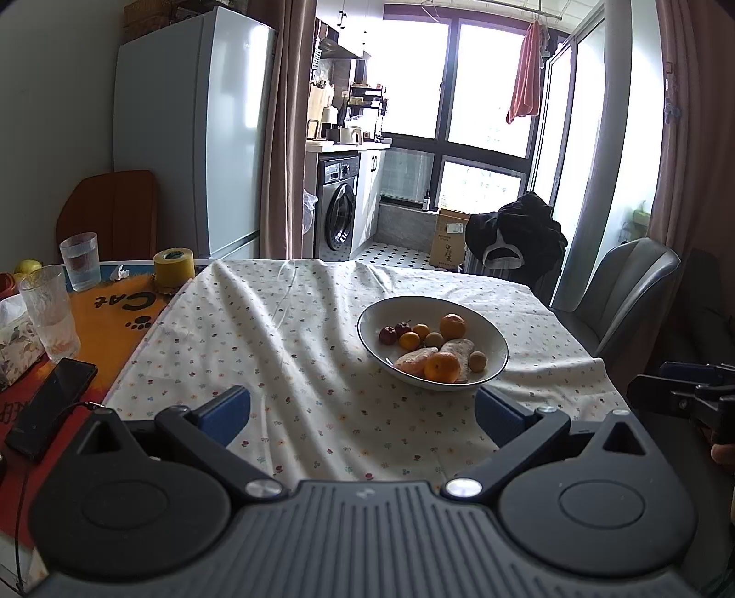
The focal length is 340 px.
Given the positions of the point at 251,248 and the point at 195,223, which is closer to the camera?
the point at 195,223

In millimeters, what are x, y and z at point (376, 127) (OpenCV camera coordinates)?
(116, -1508, 2602)

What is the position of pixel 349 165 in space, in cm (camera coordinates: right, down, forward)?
(-8.4, -89.2, 203.7)

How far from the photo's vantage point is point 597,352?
94.5cm

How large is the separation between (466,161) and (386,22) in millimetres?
1497

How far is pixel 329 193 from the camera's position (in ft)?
6.135

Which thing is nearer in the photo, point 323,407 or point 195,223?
point 323,407

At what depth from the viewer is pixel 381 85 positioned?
2.488m

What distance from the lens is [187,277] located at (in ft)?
1.856

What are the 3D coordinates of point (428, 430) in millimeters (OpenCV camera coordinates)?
(70, 132, 344)

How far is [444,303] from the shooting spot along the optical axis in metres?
0.525

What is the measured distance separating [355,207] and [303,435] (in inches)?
85.61

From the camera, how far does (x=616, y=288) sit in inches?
42.28

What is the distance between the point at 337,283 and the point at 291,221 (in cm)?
92.9

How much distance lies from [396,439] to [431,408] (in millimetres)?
66

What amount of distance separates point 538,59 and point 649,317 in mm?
1743

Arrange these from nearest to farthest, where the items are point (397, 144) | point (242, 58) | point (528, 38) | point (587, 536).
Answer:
point (587, 536)
point (242, 58)
point (528, 38)
point (397, 144)

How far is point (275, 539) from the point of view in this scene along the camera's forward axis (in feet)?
0.148

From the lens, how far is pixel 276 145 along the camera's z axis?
1.214 m

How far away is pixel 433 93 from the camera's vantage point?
2.494 metres

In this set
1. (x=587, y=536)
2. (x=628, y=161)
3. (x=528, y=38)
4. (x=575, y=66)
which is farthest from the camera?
(x=528, y=38)

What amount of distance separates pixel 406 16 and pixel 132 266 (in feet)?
9.912

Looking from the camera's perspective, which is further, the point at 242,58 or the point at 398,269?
the point at 242,58
